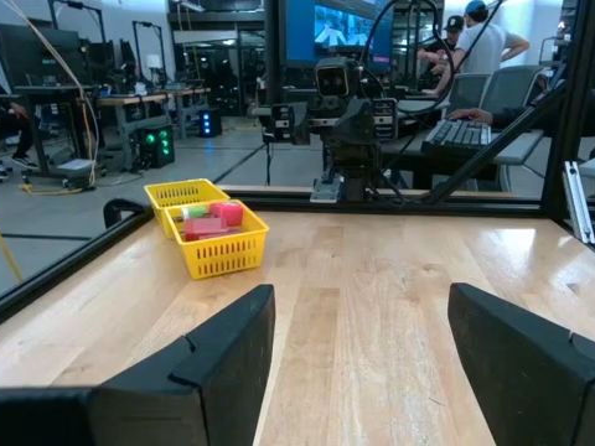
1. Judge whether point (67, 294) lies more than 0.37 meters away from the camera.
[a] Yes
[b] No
[a]
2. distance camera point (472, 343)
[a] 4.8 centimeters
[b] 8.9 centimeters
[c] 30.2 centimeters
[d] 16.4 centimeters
[b]
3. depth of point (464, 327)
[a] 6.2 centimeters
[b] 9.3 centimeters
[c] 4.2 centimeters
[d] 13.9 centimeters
[b]
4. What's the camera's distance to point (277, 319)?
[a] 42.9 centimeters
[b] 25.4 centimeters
[a]
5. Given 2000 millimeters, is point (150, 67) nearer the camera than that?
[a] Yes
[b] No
[b]
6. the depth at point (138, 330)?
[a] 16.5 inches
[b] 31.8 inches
[a]
